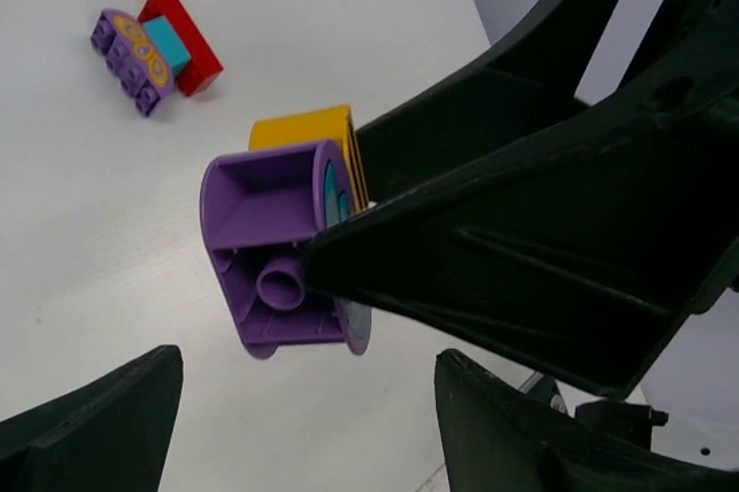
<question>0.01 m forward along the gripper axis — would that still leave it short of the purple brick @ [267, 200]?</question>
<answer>yes</answer>
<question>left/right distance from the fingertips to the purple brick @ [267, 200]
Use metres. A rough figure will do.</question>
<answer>0.01 m left.</answer>
